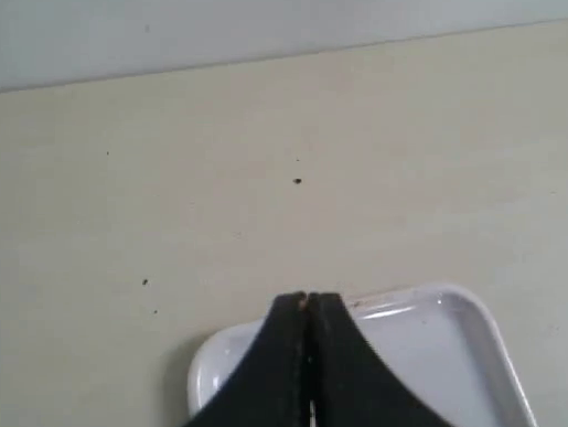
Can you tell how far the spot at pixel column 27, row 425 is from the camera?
30.2 centimeters.
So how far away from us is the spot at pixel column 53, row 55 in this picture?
37.0 centimeters.
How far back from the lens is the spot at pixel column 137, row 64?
40.0 centimeters.
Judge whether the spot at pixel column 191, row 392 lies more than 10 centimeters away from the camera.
Yes.
